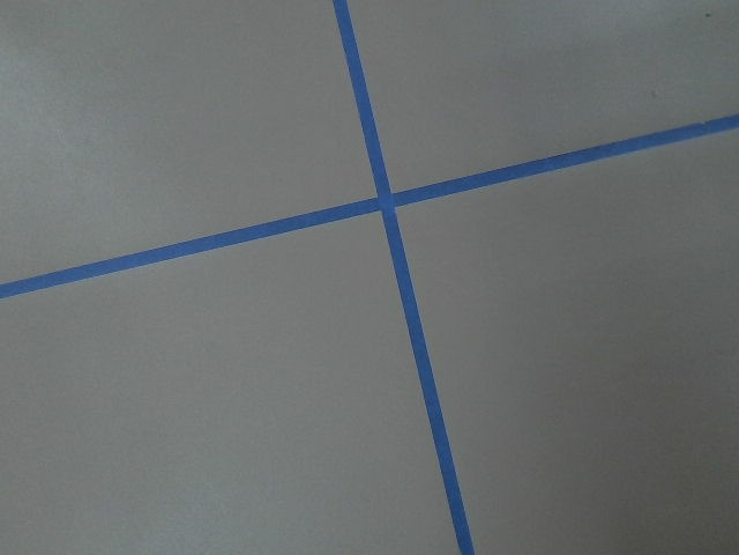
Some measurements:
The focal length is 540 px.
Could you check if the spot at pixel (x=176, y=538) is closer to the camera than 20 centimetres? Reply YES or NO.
NO
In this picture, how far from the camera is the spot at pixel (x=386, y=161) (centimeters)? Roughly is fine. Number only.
39
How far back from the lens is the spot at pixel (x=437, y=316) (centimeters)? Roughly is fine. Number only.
39
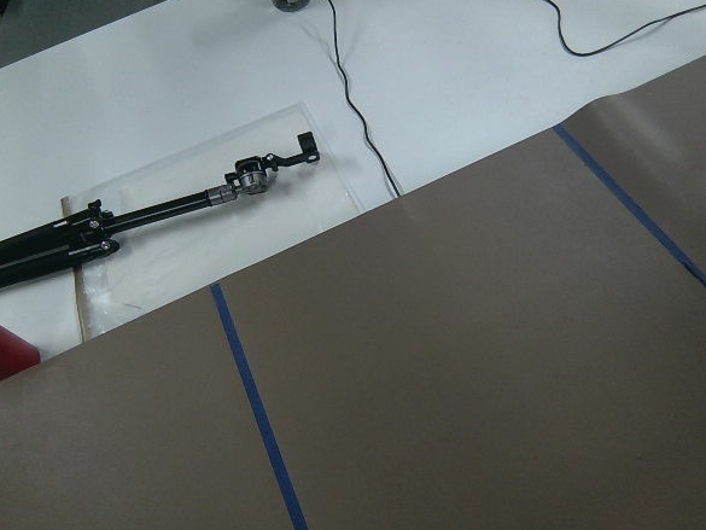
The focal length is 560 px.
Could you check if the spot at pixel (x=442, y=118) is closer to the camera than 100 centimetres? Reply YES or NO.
YES
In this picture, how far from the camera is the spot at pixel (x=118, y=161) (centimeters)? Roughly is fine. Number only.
83
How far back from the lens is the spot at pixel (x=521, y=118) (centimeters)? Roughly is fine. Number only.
76
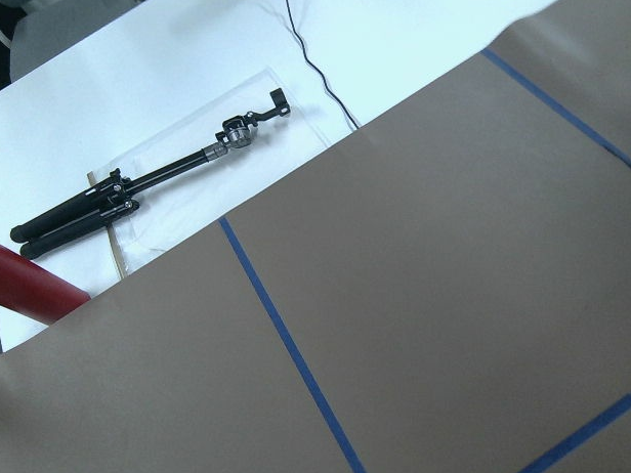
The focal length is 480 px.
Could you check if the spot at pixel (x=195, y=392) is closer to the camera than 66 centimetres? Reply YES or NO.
YES
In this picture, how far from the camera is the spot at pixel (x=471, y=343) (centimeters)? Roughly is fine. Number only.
46
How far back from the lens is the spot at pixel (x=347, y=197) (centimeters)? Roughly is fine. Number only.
57
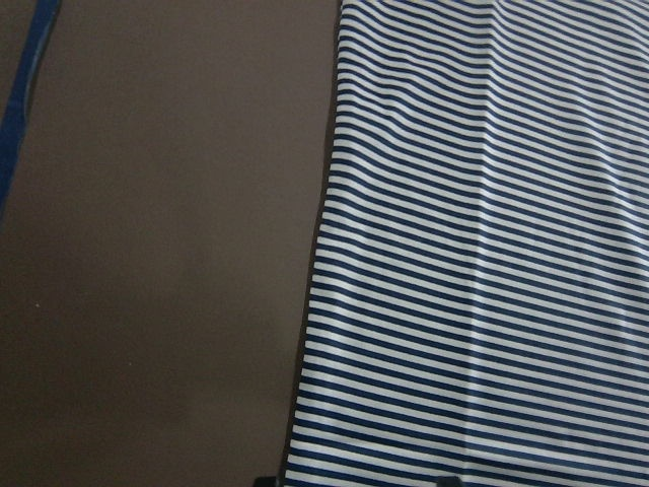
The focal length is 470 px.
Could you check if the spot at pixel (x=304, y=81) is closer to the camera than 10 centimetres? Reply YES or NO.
NO
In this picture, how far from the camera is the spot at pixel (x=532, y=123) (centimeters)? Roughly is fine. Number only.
27
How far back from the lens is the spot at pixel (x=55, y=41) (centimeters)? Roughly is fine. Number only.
22
